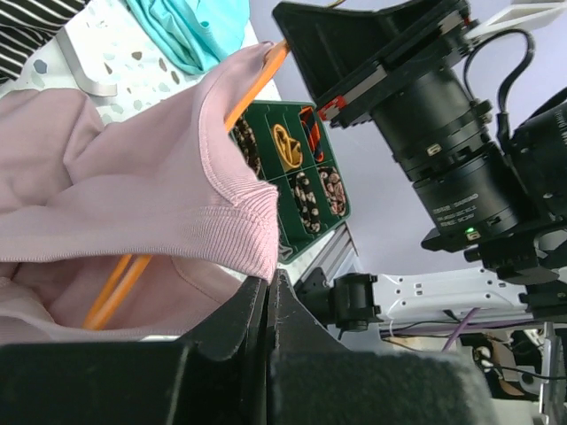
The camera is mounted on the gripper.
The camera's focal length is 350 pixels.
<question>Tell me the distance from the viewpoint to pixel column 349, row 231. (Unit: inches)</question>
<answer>The camera is 34.2 inches from pixel column 349, row 231.</answer>
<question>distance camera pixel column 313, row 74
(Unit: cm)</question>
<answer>I'd say 23.9 centimeters.</answer>
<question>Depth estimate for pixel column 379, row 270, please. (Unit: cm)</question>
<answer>The camera is 86.8 centimeters from pixel column 379, row 270.</answer>
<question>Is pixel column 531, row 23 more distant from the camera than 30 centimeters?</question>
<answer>Nope</answer>
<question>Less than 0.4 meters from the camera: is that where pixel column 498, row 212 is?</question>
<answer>Yep</answer>
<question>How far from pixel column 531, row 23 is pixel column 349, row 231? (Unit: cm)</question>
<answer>Best guess: 70.4 centimeters.</answer>
